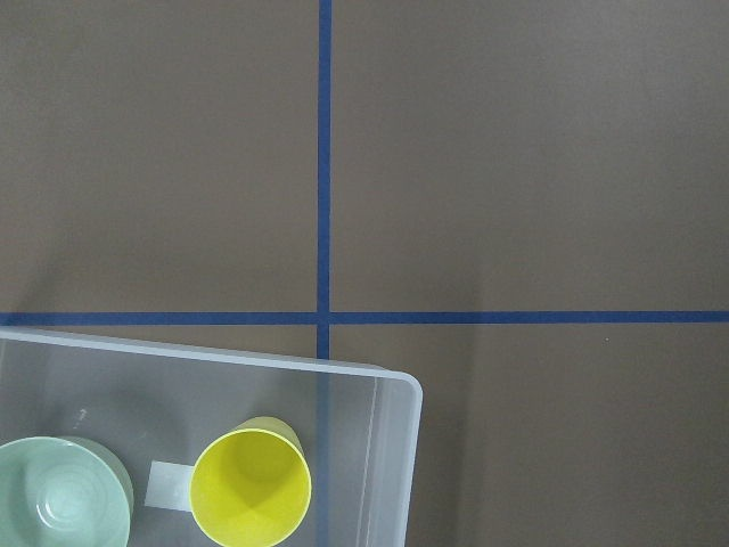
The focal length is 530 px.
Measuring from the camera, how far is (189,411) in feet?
1.357

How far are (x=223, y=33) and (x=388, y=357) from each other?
0.960 feet

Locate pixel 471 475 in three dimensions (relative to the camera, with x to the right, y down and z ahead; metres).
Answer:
(0.086, 0.162, 0.432)

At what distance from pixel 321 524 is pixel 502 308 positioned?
22.7 centimetres

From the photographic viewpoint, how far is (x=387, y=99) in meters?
0.436

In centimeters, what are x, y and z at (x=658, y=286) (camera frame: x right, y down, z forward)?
(25.0, 0.8, 45.1)

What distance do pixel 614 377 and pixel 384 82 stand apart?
1.023 feet

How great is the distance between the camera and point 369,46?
436 millimetres

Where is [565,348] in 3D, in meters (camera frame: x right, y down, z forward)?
(0.167, 0.060, 0.442)

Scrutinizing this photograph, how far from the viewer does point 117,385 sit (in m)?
0.410

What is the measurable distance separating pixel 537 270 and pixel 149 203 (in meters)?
0.318

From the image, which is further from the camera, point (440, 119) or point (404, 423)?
point (440, 119)

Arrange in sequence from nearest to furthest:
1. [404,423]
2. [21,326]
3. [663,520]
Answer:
[404,423]
[21,326]
[663,520]

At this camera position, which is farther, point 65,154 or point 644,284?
point 644,284

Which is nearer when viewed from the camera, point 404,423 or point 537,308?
point 404,423

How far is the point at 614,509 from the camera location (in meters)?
0.441

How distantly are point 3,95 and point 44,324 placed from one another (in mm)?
181

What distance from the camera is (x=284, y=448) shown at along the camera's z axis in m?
0.417

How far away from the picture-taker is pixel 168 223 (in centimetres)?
41.7

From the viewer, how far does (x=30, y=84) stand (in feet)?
1.348

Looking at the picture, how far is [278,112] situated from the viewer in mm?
427

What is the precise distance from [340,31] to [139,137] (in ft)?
0.599

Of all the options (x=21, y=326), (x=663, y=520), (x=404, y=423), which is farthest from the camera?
(x=663, y=520)
